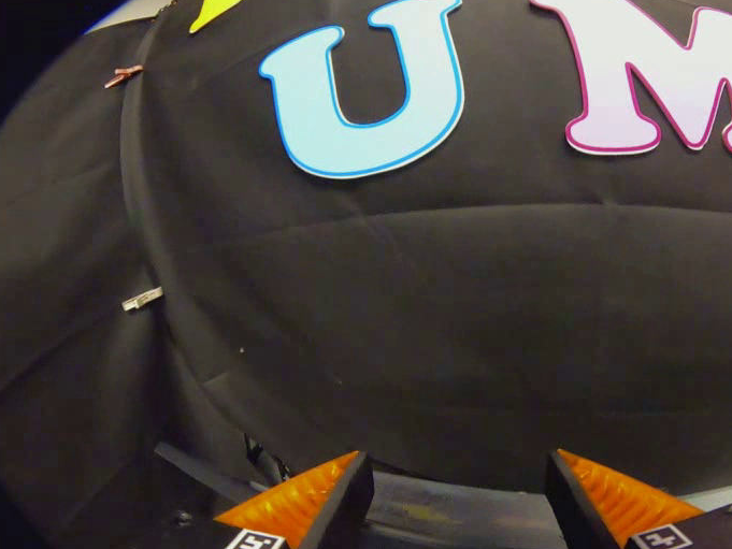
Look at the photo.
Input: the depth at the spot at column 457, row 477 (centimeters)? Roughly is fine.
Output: 66 cm
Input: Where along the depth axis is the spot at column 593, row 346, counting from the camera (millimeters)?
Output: 410 mm
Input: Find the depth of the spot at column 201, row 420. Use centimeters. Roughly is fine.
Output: 87 cm
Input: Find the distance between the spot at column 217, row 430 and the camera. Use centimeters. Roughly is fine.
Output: 90 cm
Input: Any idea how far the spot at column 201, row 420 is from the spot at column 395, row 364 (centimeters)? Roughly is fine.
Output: 68 cm
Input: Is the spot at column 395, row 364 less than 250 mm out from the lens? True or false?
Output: false
